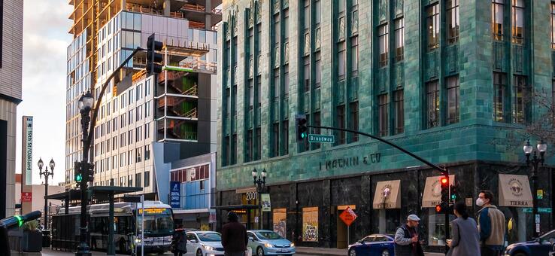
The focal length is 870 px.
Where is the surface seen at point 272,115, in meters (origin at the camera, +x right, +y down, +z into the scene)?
(-0.37, -0.93, 65.38)

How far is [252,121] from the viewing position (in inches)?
2707

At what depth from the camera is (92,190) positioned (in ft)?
123

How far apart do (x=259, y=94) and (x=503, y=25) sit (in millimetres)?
26235

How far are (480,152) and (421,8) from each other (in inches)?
366

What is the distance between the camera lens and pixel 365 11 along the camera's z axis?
175ft

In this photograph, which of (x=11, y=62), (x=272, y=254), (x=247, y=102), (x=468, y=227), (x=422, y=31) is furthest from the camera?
(x=247, y=102)

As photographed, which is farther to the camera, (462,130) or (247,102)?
(247,102)

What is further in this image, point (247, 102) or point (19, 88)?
point (247, 102)

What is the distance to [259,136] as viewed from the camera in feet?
222

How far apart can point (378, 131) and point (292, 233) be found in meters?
12.0

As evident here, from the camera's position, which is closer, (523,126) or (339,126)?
(523,126)

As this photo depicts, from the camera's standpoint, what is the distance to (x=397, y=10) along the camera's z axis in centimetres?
5072

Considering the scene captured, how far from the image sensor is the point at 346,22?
55.8 meters

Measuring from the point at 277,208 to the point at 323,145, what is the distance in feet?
26.3

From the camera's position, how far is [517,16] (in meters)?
46.2

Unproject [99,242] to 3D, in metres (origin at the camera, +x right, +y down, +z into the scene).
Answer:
(-10.21, 6.59, 50.16)

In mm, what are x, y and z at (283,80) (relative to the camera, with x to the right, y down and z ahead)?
(414, -3506, 64125)

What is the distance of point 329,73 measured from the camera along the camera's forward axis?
5728 cm

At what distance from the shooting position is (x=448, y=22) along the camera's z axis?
4666 centimetres

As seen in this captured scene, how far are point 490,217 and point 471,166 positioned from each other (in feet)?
102

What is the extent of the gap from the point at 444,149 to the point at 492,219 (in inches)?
1287

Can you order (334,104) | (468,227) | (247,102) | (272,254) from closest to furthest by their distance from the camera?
(468,227), (272,254), (334,104), (247,102)
